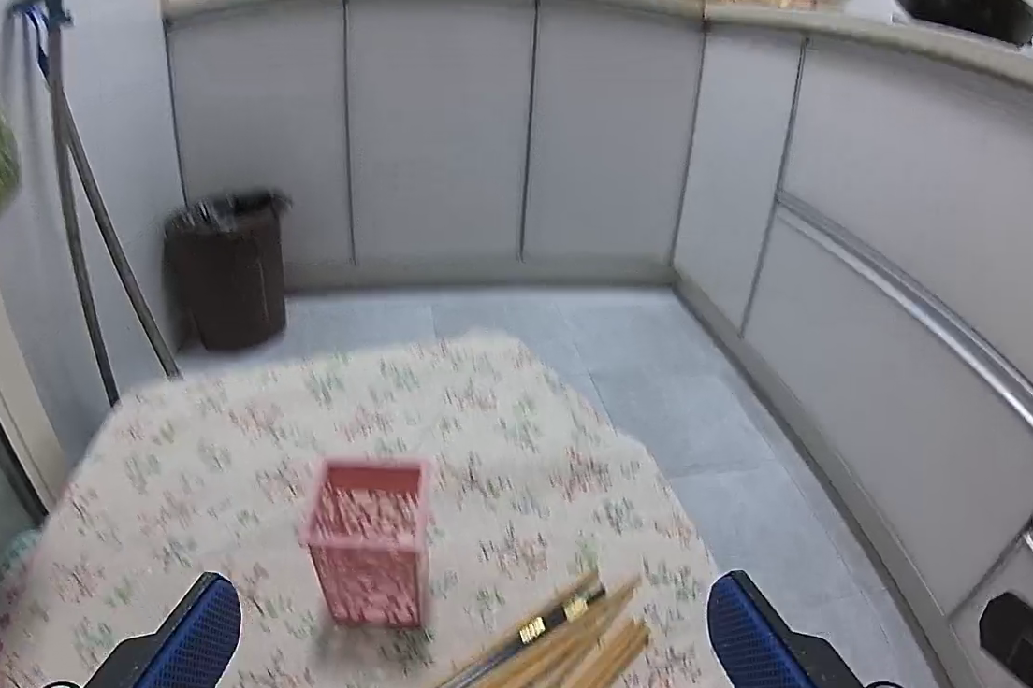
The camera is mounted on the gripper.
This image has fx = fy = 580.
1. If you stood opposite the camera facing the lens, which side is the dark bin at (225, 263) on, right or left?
right
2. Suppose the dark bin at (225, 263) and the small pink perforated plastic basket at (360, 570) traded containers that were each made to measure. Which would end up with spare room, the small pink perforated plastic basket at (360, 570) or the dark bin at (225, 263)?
the small pink perforated plastic basket
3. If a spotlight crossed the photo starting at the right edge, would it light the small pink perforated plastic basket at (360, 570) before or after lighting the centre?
after
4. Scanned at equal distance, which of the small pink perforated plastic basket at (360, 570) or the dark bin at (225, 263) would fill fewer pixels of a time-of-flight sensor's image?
the small pink perforated plastic basket
